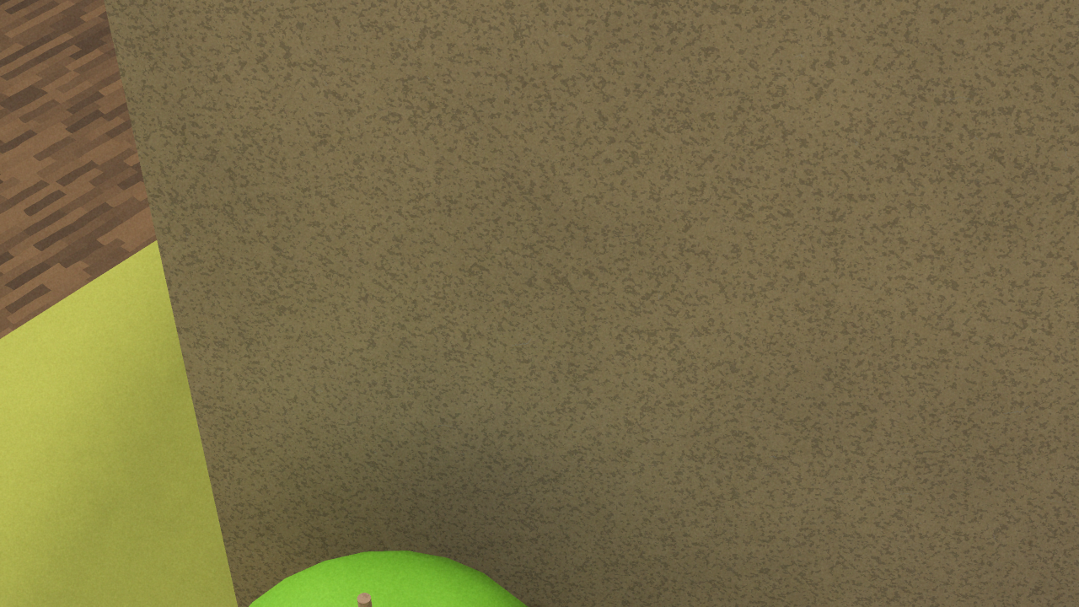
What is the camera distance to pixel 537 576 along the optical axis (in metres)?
0.403

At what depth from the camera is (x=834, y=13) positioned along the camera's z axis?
0.965 ft

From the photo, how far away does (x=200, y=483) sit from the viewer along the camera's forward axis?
1.556 feet

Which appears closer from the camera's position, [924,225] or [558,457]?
[924,225]

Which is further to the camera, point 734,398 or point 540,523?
point 540,523

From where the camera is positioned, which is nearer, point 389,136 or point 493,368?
point 389,136

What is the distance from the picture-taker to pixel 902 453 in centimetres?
35.3

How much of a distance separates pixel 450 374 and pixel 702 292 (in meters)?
0.058

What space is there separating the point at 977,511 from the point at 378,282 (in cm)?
12.3

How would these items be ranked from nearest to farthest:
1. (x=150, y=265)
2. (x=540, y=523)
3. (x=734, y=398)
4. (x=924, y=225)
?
(x=924, y=225), (x=734, y=398), (x=540, y=523), (x=150, y=265)

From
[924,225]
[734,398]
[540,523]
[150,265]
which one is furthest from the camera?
[150,265]

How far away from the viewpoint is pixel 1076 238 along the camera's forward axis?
31.1 centimetres

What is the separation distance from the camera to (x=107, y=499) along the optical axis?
47.1 cm

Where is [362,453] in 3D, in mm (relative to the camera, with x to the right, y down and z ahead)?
(-37, 31, 390)

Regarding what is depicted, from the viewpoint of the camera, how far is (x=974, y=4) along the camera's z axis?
287 millimetres

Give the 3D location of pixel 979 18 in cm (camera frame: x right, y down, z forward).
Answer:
(6.8, -4.4, 28.9)

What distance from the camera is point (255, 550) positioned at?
0.420 metres

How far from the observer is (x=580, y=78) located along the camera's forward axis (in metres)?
0.314

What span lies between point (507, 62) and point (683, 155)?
0.111 ft

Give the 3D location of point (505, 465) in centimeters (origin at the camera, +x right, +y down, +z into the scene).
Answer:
(-0.7, 3.3, 38.2)

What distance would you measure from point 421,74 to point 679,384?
80 millimetres

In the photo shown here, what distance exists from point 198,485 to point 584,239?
176mm

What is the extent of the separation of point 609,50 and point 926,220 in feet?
0.200
